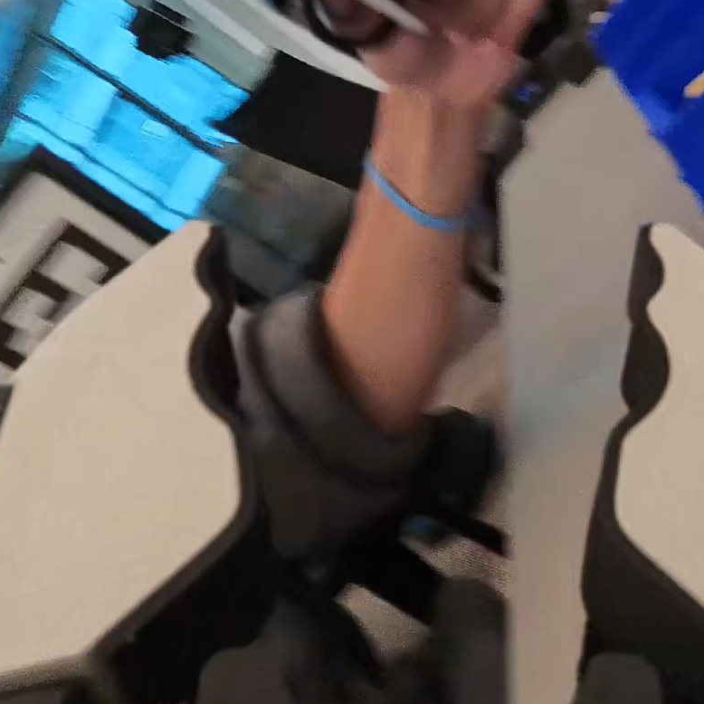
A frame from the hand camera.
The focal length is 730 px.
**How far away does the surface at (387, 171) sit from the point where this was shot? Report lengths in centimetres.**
It's 40.2cm away.

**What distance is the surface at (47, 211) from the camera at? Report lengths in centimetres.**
I'd estimate 75.6cm.

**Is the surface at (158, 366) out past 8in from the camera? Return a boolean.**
false

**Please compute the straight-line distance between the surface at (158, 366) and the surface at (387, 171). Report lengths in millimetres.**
About 328mm.

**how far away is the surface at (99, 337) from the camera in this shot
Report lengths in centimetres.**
Roughly 10.0cm.

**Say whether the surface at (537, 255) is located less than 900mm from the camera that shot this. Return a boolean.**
true

